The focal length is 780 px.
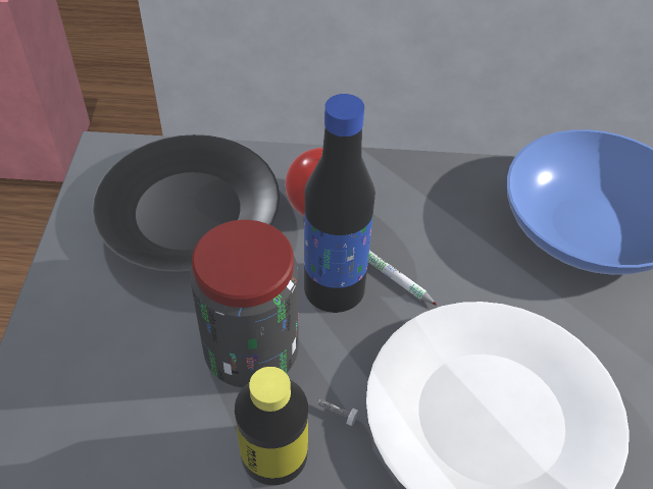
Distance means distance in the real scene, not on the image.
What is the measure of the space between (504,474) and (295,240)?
30.6 cm

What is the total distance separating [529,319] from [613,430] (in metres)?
0.121

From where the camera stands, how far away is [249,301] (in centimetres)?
59.1

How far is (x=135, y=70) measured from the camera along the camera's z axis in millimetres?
2195

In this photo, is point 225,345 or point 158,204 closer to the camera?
point 225,345

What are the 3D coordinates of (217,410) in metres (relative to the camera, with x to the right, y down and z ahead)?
(-0.095, 0.146, 0.679)

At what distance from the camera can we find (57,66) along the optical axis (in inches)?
70.52

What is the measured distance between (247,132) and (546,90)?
488mm

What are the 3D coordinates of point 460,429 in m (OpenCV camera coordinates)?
(0.114, 0.158, 0.671)

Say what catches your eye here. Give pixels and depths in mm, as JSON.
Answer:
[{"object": "bottle", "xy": [339, 211], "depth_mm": 639}, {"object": "plate", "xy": [495, 403], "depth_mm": 687}, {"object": "bolt", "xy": [341, 412], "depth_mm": 672}]

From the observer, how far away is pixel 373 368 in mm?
686

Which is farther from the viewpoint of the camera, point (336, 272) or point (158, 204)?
point (158, 204)

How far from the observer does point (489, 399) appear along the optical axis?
2.262 ft

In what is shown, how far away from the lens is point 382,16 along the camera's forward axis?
1.134 m

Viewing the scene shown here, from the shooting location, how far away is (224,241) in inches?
24.46

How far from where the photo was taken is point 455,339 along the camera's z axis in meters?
0.722

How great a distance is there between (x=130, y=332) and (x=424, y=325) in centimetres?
27.6

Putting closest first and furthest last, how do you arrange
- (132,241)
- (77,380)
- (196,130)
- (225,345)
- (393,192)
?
(225,345) → (77,380) → (132,241) → (393,192) → (196,130)
